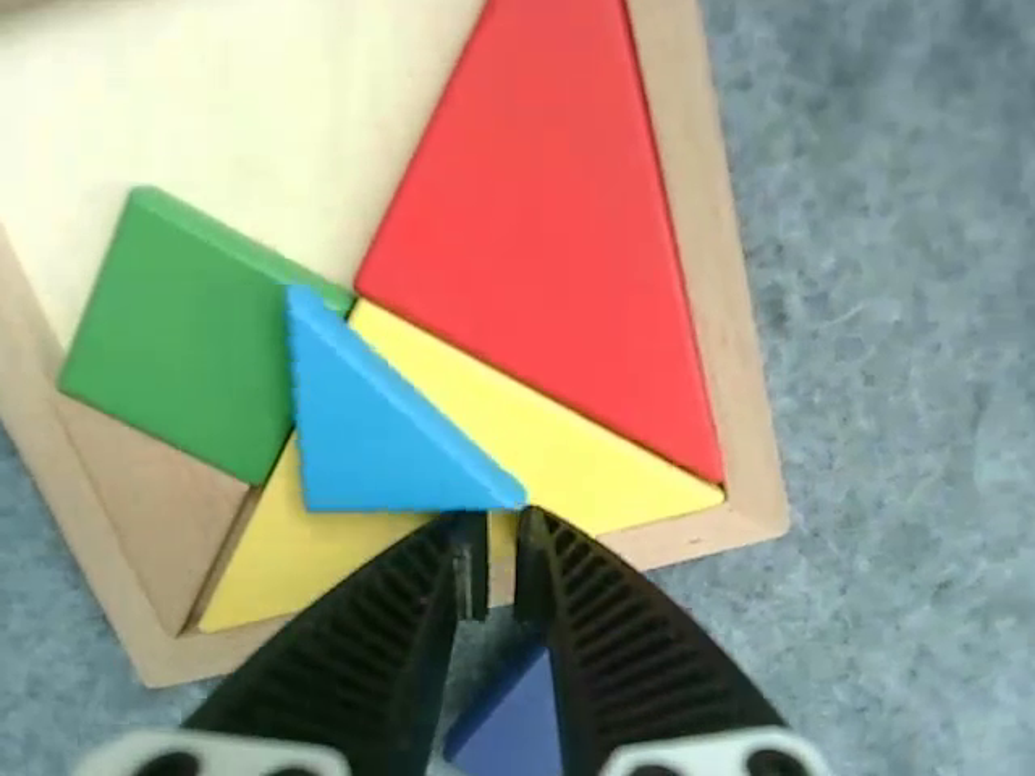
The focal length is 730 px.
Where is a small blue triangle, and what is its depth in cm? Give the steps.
Pixel: (363, 429)
Endpoints: (305, 505), (414, 388)
Size in pixels = sqrt((414 - 305)^2 + (505 - 388)^2) = 160 px
True size: about 2.5 cm
Distance = focal length * true size / size in pixels = 730 * 2.5 / 160 = 11.4 cm
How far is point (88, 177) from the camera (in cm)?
11.3
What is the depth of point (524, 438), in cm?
11.9
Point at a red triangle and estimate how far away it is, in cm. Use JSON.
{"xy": [542, 243], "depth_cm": 10.9}
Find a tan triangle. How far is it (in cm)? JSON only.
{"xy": [167, 505], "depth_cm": 12.3}
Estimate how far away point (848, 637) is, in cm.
14.2
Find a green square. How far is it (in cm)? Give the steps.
Pixel: (177, 333)
Endpoints: (150, 434), (247, 237)
Size in pixels = sqrt((247 - 150)^2 + (434 - 237)^2) = 220 px
True size: about 3.6 cm
Distance = focal length * true size / size in pixels = 730 * 3.6 / 220 = 11.9 cm
